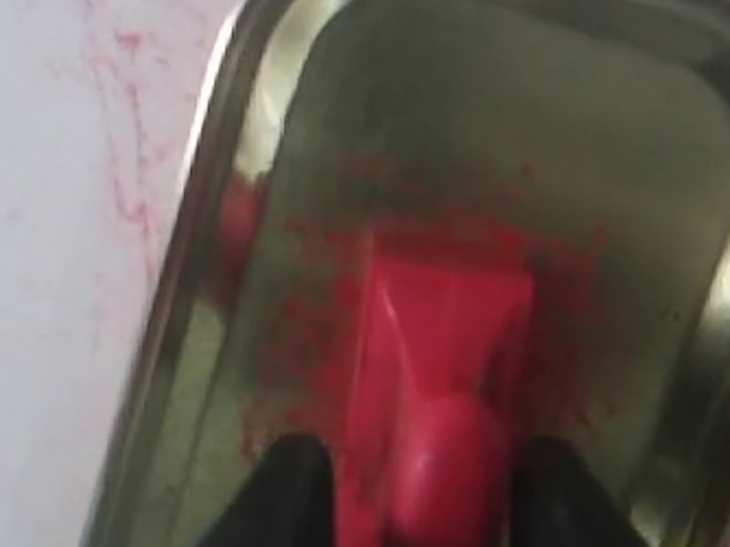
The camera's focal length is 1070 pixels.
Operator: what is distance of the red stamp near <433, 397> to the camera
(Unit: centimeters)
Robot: About 10.8 centimeters from the camera.
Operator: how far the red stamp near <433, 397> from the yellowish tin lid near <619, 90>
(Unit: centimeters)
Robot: approx 5.9 centimeters
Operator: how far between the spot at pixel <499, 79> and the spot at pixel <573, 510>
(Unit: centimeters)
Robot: I get 6.8 centimeters.
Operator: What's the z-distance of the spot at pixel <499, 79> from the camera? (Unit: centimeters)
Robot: It's roughly 14.5 centimeters from the lens.
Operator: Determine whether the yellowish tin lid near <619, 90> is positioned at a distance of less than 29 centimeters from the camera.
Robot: yes
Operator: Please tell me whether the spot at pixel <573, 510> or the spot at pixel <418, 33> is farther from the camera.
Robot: The more distant is the spot at pixel <418, 33>.
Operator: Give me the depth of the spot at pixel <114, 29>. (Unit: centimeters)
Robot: Approximately 14.4 centimeters.
